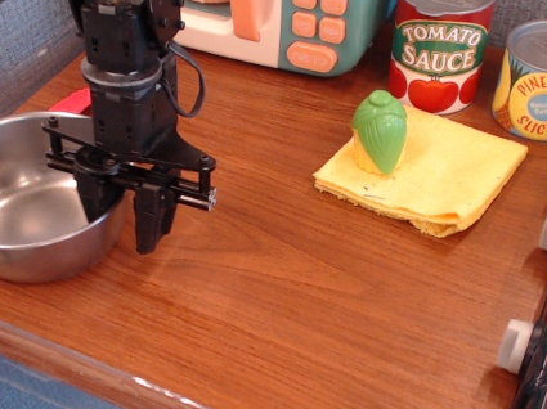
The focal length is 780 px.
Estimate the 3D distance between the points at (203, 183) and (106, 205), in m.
0.07
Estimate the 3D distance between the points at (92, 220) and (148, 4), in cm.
13.7
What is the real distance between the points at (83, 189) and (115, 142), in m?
0.04
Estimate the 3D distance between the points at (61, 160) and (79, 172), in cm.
2.0
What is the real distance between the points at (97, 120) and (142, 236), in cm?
7.1
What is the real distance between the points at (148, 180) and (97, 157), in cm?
3.6
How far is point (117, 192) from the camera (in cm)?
45.7
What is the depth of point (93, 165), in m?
0.43
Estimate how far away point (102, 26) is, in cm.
37.0
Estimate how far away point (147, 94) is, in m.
0.40
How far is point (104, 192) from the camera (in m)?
0.44
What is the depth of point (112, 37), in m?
0.37
